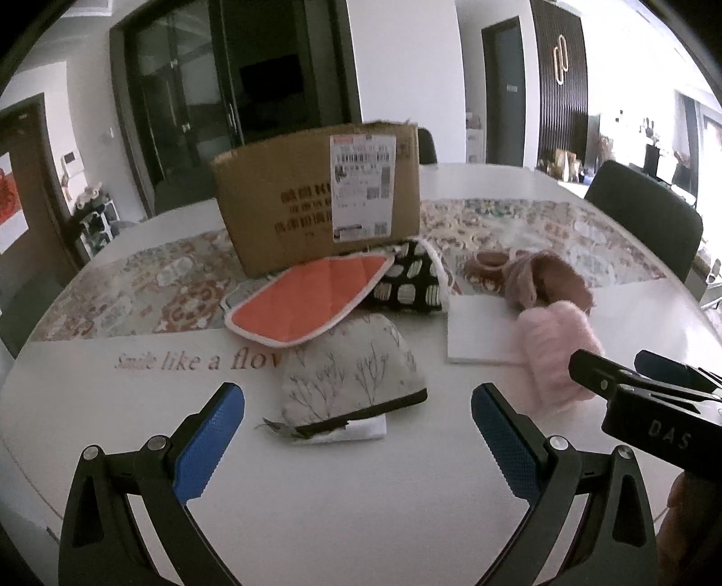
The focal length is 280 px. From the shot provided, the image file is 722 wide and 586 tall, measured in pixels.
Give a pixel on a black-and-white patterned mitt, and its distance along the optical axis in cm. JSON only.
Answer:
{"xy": [411, 279], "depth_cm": 23.5}

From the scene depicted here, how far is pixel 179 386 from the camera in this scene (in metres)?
0.216

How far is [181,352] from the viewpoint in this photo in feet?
0.820

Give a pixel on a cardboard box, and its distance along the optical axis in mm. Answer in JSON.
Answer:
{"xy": [312, 198], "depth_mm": 288}

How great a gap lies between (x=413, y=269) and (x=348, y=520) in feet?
0.664

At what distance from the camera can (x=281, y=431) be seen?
0.563 feet

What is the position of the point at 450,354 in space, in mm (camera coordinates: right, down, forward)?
(75, 38, 214)

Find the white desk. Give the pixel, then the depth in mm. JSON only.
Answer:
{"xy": [343, 496], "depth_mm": 142}

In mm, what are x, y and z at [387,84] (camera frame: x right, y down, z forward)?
(158, -1187, 1120)

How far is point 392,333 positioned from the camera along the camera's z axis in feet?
0.684

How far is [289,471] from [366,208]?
0.918 ft

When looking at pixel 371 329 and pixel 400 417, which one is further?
pixel 371 329

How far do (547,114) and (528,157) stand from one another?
0.561m

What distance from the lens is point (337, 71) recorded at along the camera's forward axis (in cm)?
116.4

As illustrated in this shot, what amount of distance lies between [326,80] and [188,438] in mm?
1790

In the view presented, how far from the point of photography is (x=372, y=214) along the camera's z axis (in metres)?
0.321

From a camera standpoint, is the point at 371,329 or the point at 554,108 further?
the point at 554,108

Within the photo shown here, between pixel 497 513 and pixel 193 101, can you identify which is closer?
pixel 497 513

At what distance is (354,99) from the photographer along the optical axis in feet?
3.872

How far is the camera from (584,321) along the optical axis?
0.149 meters
